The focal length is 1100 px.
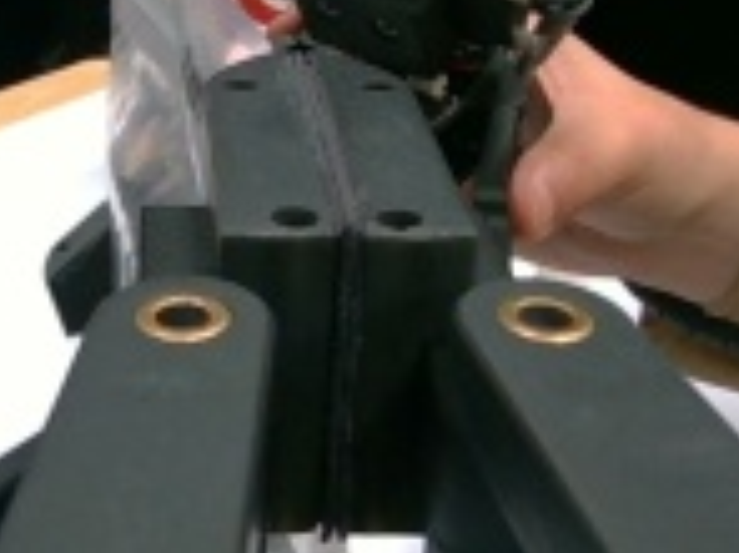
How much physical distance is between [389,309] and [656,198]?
11.20 inches

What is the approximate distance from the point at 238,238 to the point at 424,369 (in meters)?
0.019

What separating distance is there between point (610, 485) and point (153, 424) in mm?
27

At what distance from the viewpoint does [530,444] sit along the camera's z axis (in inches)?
2.72

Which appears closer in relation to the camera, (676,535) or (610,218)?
(676,535)

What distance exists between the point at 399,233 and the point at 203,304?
0.058 feet

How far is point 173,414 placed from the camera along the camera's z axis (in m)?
0.068

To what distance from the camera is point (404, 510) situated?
9.7 centimetres

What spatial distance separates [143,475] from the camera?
0.063 meters

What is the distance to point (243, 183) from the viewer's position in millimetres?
95

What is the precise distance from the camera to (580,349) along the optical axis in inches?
3.07

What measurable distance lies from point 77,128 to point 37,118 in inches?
1.10

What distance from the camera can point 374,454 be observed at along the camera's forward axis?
3.73 inches

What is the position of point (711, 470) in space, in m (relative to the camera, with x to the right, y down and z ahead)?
(0.019, 0.011, 0.066)

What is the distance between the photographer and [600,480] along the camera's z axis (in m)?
0.065

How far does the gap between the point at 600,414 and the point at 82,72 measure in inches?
30.62

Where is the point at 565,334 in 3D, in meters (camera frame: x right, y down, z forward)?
(0.014, 0.004, 0.081)

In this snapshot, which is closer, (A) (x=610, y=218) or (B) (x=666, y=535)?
(B) (x=666, y=535)

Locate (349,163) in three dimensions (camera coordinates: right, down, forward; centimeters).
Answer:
(-0.2, -1.0, 10.1)

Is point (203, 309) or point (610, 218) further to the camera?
point (610, 218)

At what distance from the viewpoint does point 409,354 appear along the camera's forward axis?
0.092m
